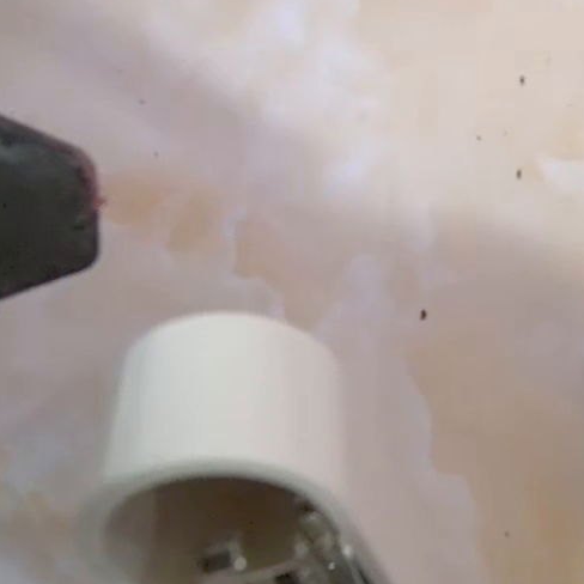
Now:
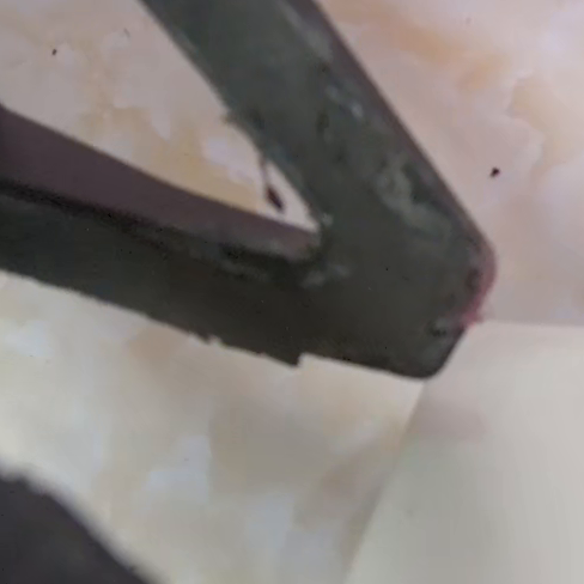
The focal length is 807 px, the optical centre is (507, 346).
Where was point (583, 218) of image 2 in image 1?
[351, 386]
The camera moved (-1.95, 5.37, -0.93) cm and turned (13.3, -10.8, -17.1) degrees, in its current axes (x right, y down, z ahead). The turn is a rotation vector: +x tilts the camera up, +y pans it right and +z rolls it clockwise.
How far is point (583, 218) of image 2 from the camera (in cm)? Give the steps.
Same point in image 1: (351, 386)
Lens distortion: small, but non-square pixels can throw off triangulation
Depth by eye ≈ 14.1 cm
